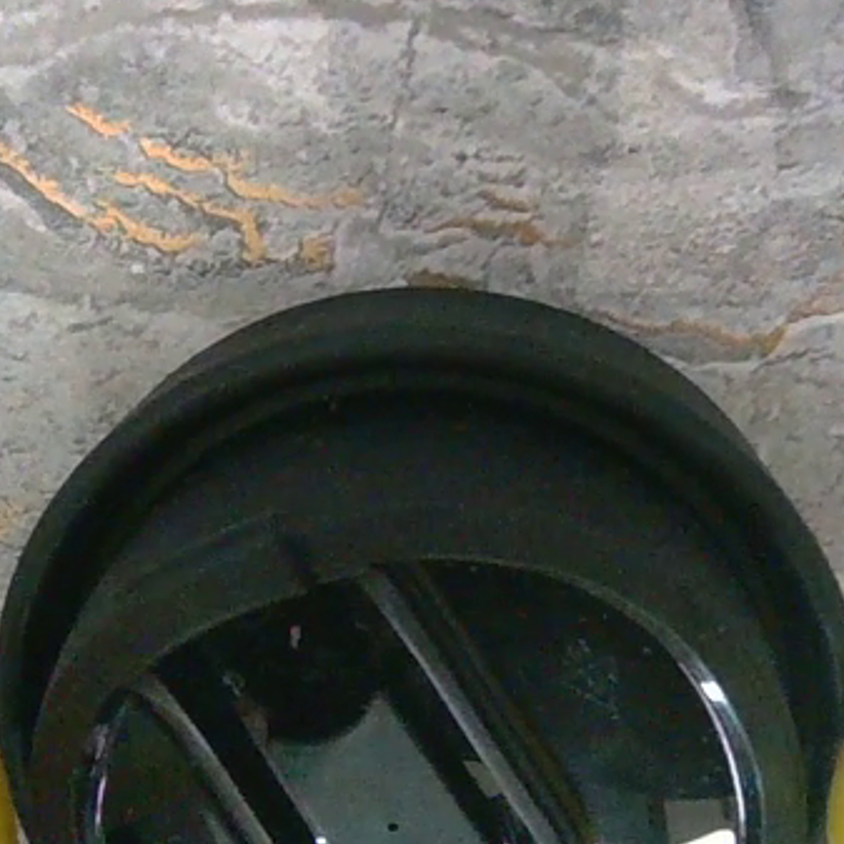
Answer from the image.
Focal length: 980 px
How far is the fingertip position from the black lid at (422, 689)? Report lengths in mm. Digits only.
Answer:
17
